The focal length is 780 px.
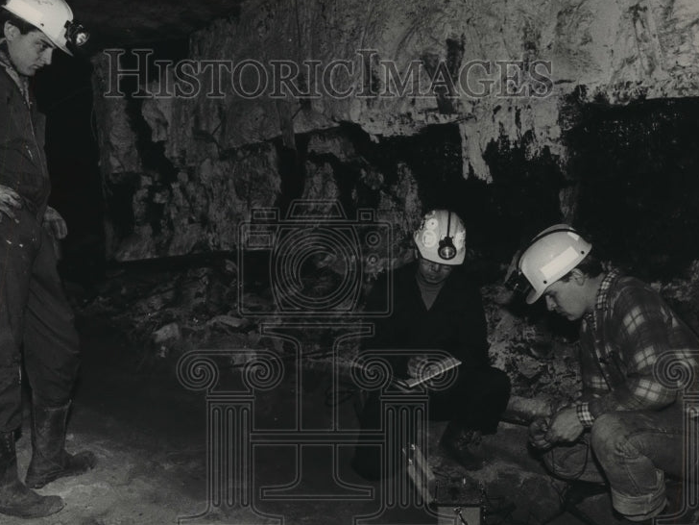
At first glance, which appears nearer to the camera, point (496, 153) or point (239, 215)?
point (496, 153)

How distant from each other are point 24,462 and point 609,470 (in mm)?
2401

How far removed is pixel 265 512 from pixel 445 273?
1.30m

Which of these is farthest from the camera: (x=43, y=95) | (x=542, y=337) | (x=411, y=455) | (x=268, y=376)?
(x=43, y=95)

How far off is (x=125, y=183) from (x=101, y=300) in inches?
50.7

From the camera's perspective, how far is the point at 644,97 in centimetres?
339

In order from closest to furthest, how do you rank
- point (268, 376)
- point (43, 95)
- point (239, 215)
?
point (268, 376), point (239, 215), point (43, 95)

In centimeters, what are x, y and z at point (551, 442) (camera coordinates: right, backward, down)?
(76, -300, 68)

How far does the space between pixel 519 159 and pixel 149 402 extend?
2.41 m

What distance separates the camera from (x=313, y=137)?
5.11 m

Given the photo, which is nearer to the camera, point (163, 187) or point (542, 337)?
point (542, 337)

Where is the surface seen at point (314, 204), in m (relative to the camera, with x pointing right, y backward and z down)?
(-0.24, -5.27, -0.40)

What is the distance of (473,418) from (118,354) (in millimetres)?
2701

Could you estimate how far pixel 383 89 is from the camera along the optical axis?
14.6 feet

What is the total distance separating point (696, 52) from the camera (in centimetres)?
325

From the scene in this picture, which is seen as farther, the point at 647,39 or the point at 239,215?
the point at 239,215

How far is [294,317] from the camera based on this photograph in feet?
17.0

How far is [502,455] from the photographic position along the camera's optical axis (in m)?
3.61

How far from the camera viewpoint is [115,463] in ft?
11.4

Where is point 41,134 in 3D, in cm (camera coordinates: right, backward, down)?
(-134, -331, -56)

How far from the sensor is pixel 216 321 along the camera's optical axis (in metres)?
5.48

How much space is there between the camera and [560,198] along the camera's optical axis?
12.3 ft

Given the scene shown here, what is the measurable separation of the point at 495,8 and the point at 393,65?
73 centimetres
